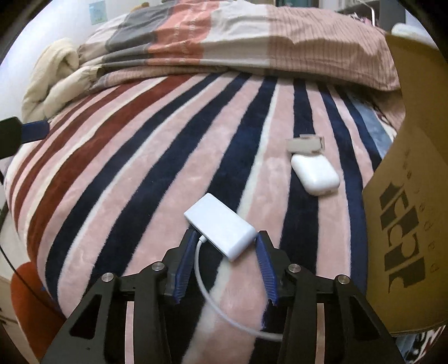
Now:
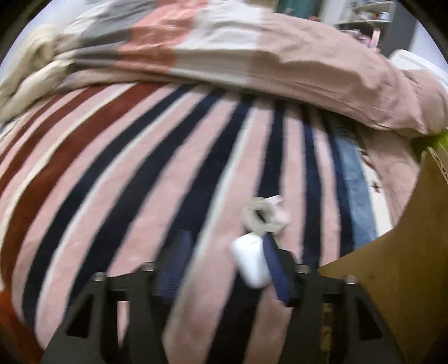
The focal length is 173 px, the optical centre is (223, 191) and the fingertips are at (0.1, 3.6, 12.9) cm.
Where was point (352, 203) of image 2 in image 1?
[378, 148]
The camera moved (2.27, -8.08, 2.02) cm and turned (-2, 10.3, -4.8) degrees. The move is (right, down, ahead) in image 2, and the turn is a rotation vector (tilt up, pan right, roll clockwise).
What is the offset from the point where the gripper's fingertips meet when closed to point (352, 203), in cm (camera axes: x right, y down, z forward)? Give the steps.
Match in image 1: (378, 148)
Lens distortion: too large to triangulate
Depth ≈ 21.9 cm
Right of the camera ≈ 20.5 cm
Down from the camera ≈ 2.0 cm
From the fingertips = (right, down, depth) − fingertips = (20.5, 2.0, 21.9) − (0.1, 3.6, 12.9) = (20.4, -1.6, 9.0) cm
Between the fingers? no
